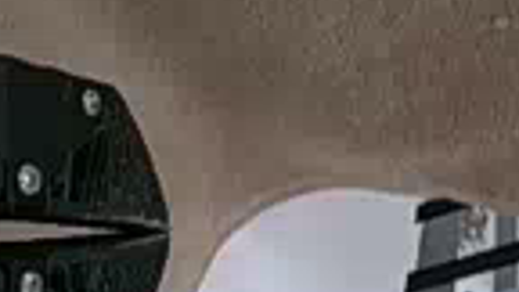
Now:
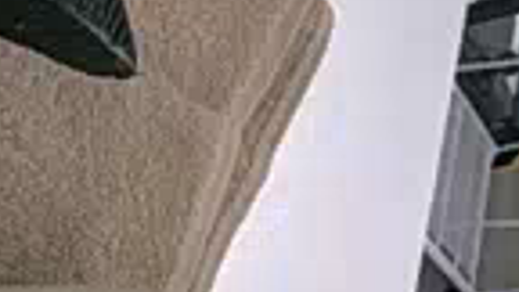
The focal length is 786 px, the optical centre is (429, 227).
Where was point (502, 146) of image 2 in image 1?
out of view
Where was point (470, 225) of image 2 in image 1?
out of view
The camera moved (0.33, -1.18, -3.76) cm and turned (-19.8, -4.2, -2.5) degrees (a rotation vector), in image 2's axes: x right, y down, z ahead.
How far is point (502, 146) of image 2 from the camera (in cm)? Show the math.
Same point in image 1: out of view, so can't triangulate
Depth: about 262.4 cm
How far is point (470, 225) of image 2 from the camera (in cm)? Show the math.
Same point in image 1: out of view, so can't triangulate
Depth: about 230.0 cm
